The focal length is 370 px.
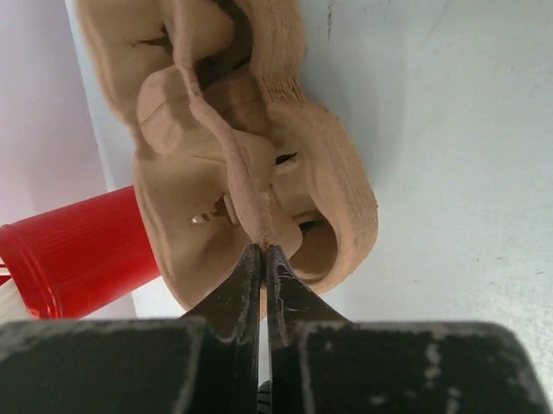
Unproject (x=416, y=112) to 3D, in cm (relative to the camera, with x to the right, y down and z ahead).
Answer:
(7.9, -5.4, 21.2)

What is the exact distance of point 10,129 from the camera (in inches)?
16.44

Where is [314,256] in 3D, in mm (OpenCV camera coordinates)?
(18, 23, 171)

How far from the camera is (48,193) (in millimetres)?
460

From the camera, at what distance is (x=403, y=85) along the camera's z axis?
212 millimetres

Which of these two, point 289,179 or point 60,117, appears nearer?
point 289,179

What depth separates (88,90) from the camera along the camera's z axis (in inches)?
16.37

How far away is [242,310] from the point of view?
8.2cm

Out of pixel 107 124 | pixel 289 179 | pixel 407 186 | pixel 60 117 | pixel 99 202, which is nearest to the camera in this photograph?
pixel 289 179

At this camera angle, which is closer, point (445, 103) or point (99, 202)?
point (445, 103)

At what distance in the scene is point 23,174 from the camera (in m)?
0.435

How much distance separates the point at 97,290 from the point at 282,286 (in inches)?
11.09

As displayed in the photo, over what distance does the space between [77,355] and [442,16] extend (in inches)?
8.60

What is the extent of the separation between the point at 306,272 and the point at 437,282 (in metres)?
0.112

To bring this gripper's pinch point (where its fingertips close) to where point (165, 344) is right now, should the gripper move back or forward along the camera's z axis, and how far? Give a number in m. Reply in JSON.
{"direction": "back", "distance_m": 0.118}

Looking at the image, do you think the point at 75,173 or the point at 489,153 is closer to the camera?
the point at 489,153

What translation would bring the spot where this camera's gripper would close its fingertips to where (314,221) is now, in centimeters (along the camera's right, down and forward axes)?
(2.2, -1.2, 2.6)

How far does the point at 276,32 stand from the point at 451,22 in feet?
0.299

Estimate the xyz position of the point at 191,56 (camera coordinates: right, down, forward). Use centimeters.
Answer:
(-3.8, -6.8, 16.6)

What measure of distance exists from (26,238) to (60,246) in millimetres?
25

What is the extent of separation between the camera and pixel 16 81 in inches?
16.33

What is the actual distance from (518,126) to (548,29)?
0.142 feet

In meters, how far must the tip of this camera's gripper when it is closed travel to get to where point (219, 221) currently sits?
0.039

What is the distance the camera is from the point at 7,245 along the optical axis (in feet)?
0.926

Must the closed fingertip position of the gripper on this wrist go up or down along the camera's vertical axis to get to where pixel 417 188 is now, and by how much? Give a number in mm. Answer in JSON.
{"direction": "up", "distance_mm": 30}

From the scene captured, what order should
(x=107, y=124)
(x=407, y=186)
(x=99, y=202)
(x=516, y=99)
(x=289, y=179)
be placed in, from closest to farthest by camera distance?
1. (x=289, y=179)
2. (x=516, y=99)
3. (x=407, y=186)
4. (x=99, y=202)
5. (x=107, y=124)

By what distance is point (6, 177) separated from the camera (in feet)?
1.380
